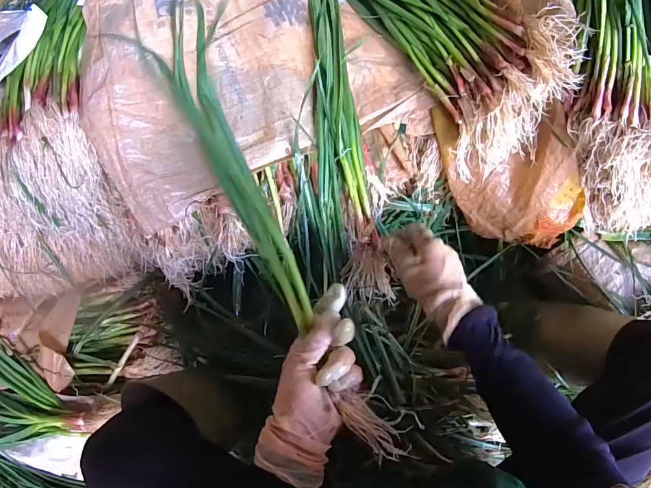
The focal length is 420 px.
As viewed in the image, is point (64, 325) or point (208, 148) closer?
point (208, 148)

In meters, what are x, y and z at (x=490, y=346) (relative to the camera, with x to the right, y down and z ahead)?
(0.159, 0.100, 0.379)

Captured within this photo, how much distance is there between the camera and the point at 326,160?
1.780ft

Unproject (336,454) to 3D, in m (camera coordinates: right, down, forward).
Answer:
(0.010, 0.309, 0.567)

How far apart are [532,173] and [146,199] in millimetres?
487

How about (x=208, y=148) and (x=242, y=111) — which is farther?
(x=242, y=111)

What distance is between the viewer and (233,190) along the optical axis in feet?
1.51

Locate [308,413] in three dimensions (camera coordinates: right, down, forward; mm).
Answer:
(-18, 150, 354)

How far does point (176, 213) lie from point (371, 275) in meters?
0.26

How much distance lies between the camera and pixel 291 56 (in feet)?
1.79

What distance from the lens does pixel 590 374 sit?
0.45 metres

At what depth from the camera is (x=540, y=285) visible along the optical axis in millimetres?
664

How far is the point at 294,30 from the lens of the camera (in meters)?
0.56

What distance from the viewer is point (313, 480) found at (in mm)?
339

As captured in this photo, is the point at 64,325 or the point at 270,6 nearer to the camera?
the point at 270,6

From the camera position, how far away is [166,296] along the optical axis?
2.239 ft

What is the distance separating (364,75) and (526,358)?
0.43 meters

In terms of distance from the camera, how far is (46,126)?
416 millimetres

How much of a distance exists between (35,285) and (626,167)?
911 mm

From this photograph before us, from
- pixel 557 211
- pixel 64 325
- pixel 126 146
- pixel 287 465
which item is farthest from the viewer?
pixel 64 325

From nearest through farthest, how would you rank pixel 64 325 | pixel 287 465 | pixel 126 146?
1. pixel 287 465
2. pixel 126 146
3. pixel 64 325

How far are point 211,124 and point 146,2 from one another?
21.5 cm

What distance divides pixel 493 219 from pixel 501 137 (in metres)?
0.14
